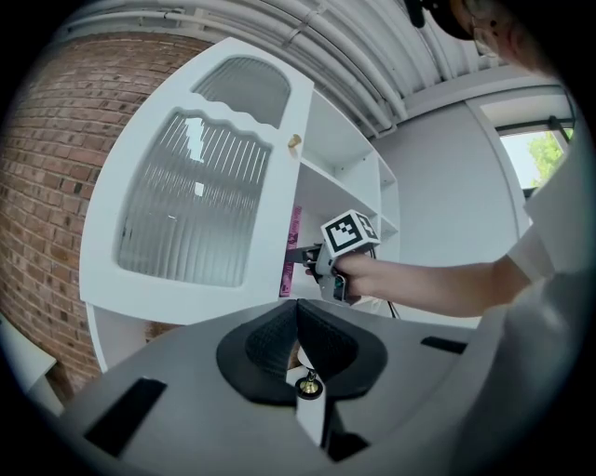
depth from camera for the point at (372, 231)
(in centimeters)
roughly 24.4 centimeters
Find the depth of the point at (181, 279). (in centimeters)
roughly 15.0 centimeters
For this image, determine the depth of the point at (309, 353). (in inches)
roughly 3.5 inches
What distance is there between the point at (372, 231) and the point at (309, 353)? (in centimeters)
roughly 22.5 centimeters
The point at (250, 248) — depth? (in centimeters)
roughly 20.0 centimeters
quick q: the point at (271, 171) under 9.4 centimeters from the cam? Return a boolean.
false
